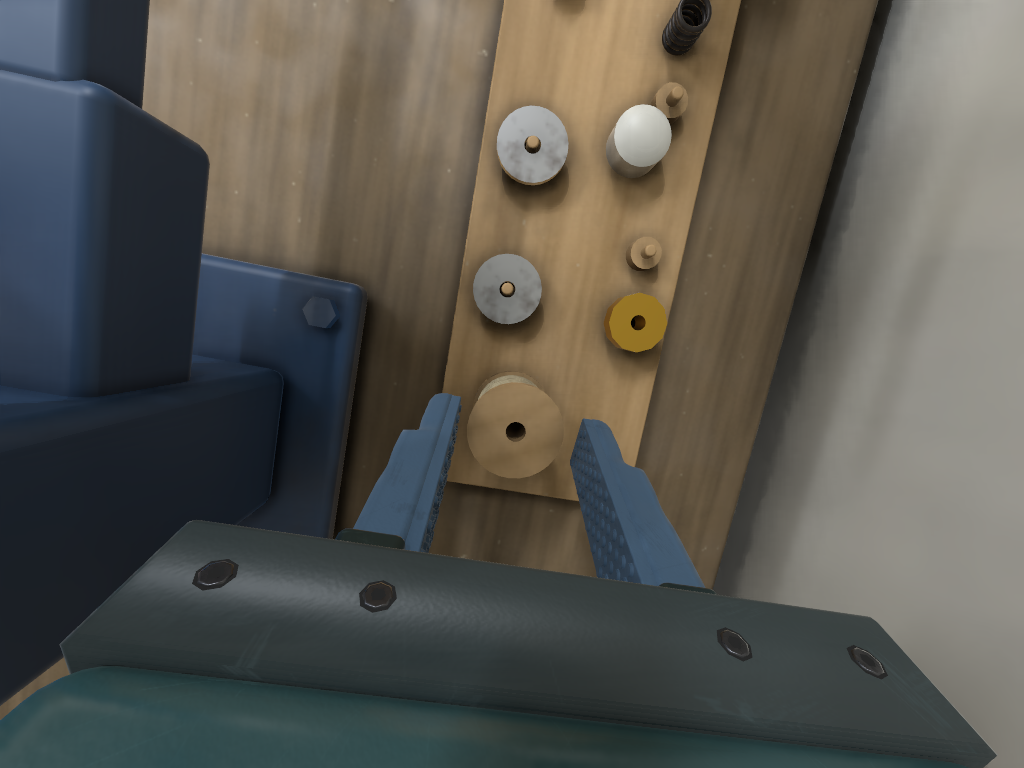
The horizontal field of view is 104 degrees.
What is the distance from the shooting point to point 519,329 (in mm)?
189

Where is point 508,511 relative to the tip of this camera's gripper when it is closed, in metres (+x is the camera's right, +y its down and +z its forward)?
(-0.004, 0.049, 0.058)

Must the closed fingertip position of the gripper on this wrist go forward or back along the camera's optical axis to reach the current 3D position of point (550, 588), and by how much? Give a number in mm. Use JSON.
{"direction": "back", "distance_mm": 91}

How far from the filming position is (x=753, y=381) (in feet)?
0.675

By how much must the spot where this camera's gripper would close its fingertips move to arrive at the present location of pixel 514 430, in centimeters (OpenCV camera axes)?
(-0.1, 0.2, 1.5)

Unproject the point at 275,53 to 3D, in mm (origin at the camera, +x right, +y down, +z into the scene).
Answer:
(-103, -144, 176)

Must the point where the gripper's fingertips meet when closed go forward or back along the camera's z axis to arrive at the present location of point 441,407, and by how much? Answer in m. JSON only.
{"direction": "back", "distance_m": 0.018}

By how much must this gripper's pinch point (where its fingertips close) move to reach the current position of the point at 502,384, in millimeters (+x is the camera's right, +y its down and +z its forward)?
(-6, -17, -2)

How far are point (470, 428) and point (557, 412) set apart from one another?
1.28 inches

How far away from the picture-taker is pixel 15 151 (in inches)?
3.53

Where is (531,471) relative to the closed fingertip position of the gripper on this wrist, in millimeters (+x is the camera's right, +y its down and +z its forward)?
(5, 16, 0)

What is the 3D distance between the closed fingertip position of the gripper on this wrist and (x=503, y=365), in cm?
4.8

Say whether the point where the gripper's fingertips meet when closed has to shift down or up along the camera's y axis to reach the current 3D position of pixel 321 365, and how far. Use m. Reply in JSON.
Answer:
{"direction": "up", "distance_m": 0.025}

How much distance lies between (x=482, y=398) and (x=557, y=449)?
3.4cm

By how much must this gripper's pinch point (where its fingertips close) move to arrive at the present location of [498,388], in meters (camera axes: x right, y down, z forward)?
(-0.007, -0.016, -0.005)

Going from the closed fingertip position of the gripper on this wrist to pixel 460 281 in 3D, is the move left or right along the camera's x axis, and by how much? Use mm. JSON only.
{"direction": "left", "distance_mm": 26}

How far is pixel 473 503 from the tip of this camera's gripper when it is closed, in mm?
75

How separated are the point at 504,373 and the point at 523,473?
0.053 meters

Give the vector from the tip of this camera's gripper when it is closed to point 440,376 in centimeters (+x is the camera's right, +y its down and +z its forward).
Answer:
(-3.7, -2.1, 4.7)

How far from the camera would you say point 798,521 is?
0.194 m
